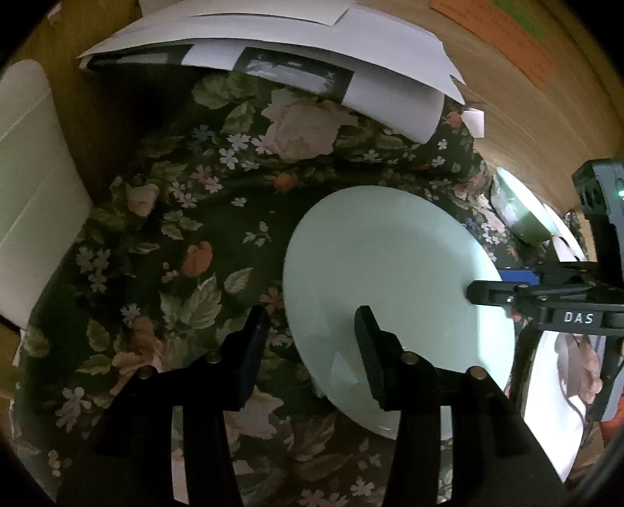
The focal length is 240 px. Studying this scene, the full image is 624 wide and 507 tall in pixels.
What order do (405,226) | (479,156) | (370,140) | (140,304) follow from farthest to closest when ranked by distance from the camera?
(479,156)
(405,226)
(370,140)
(140,304)

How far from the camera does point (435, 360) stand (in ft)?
0.41

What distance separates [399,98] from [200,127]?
0.12m

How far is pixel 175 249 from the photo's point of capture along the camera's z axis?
13.2 centimetres

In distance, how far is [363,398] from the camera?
10.1 cm

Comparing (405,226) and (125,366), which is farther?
(405,226)

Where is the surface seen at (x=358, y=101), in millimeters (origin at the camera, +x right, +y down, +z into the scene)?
(17, -57, 76)

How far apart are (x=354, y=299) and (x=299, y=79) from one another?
0.12 m

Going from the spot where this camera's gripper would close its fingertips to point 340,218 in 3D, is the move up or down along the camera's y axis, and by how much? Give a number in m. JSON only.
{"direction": "up", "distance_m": 0.057}

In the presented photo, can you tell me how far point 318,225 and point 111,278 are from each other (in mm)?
126

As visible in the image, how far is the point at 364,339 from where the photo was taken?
0.10 m

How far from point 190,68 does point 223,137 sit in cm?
5.5

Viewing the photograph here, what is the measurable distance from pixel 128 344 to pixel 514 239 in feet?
1.32

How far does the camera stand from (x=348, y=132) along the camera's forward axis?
147 millimetres

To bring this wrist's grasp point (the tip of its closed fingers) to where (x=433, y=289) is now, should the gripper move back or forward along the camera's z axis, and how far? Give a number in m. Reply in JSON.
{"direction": "forward", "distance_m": 0.025}

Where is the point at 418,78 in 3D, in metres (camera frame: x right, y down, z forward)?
(0.033, -0.055, 0.055)

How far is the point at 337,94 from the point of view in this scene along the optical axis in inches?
2.95

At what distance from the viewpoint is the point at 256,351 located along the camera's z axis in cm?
8.5

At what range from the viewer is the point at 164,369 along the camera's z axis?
9.4 cm

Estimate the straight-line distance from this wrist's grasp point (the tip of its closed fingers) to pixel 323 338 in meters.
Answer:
0.02

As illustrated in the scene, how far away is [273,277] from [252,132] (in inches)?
3.70

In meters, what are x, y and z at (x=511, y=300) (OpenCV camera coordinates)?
(0.138, 0.034, 0.120)

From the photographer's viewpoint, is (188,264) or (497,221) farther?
(497,221)

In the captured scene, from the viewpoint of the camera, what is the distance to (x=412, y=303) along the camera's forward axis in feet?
0.48

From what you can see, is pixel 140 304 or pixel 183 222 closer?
pixel 140 304

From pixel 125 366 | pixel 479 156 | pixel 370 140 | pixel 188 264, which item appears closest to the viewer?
pixel 125 366

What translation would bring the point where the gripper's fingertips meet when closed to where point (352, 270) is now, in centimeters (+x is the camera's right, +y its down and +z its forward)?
(2.5, -2.3, 1.8)
